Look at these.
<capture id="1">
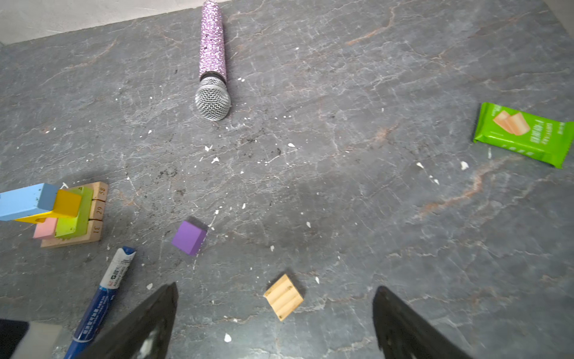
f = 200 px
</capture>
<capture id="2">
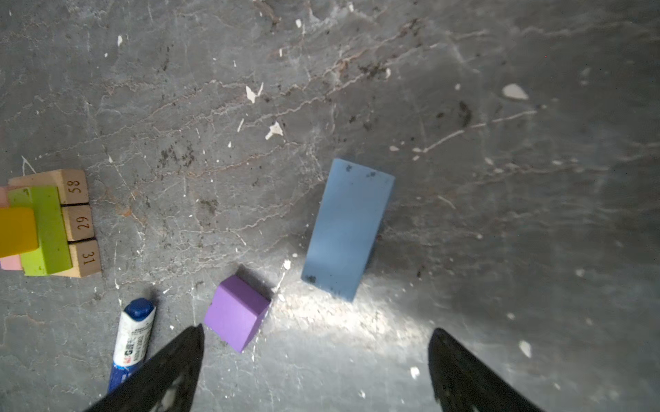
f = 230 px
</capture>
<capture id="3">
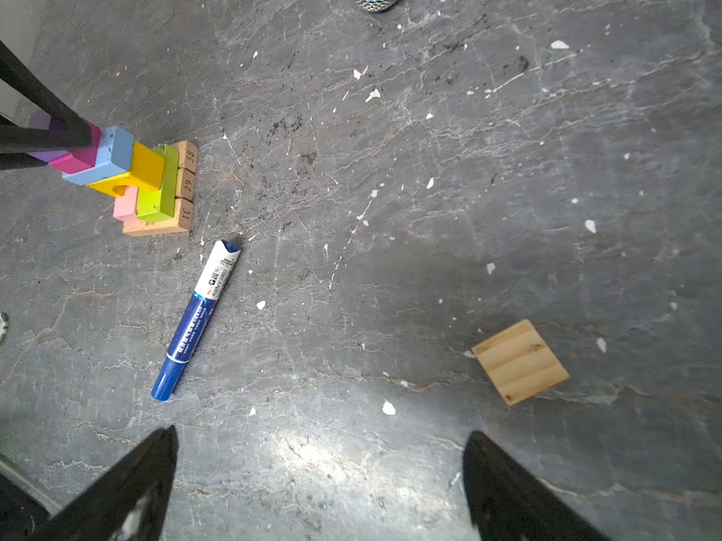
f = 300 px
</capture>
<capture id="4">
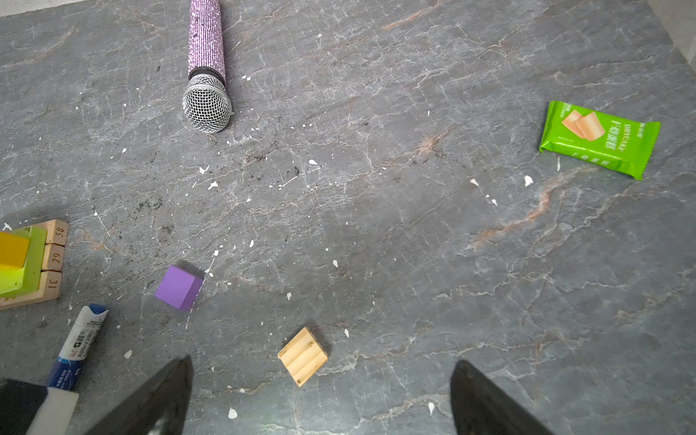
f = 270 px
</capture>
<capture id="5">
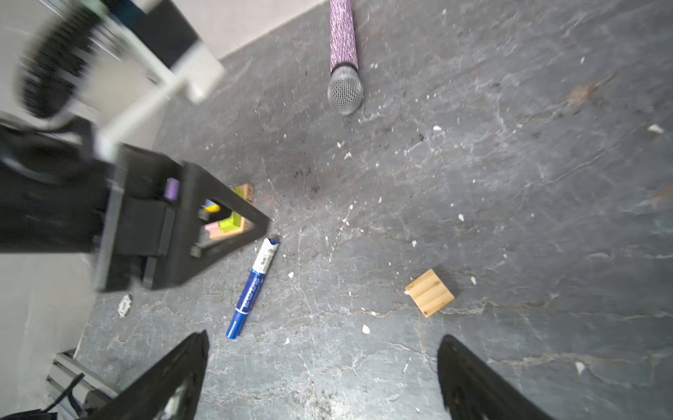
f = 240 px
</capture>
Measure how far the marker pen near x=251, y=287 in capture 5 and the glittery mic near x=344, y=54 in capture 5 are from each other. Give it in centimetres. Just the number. 32.6
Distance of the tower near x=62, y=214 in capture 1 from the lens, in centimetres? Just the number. 24.3
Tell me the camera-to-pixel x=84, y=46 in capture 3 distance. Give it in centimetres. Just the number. 37.6
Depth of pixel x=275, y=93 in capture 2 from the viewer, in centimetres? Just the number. 12.7
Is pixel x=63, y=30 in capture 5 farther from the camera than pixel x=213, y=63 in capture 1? No.
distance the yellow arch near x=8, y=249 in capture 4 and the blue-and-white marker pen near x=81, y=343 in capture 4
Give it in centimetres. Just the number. 10.8
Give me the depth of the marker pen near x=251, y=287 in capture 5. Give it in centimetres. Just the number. 30.8
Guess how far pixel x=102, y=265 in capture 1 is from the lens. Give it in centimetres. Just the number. 26.3
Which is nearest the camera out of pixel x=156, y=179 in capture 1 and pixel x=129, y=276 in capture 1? pixel x=129, y=276 in capture 1
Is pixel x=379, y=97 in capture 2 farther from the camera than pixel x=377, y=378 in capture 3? No.
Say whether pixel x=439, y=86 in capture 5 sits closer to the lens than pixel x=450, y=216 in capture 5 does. No.
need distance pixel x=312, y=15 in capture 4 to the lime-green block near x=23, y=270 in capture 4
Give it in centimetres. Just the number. 42.1
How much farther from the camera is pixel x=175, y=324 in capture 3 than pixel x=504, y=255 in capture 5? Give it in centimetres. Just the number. 3.6
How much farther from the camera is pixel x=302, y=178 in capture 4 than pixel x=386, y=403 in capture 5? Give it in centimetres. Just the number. 6.2
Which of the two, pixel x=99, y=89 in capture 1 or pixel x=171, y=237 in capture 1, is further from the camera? pixel x=99, y=89 in capture 1
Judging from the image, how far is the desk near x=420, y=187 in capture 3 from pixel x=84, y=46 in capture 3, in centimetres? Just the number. 52.1
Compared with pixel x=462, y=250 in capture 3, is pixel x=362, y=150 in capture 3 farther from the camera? Yes.
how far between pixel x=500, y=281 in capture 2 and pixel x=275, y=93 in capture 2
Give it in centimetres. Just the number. 14.1
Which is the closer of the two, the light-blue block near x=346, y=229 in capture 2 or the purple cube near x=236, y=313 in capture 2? light-blue block
